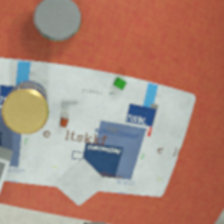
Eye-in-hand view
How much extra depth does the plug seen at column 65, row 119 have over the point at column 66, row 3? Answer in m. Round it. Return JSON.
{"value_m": 0.07}
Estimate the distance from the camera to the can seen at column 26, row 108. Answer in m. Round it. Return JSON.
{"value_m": 0.35}
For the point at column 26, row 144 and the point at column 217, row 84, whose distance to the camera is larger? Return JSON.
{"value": "point at column 217, row 84"}
